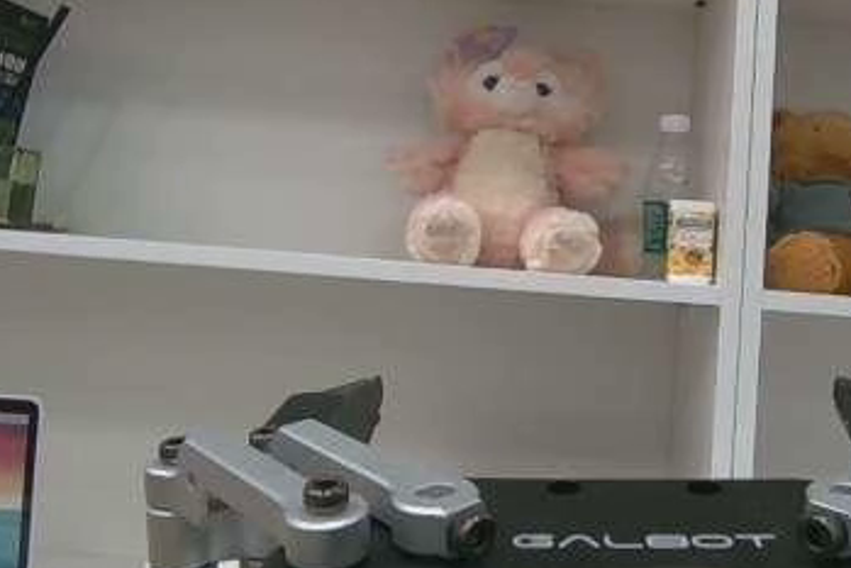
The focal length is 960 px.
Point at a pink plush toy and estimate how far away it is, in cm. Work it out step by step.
Pixel: (503, 184)
Edge pixels: (429, 141), (619, 156)
Span in the image = √((619 - 429)² + (156 - 141)²) = 191 px
Real span ≈ 20.0 cm
Distance = focal length × real span / span in the image = 960 × 20.0 / 191 = 100.5 cm
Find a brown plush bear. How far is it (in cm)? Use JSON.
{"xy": [832, 230], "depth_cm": 99.5}
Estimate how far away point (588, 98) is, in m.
1.049
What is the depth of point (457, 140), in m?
1.019
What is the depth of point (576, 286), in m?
0.863
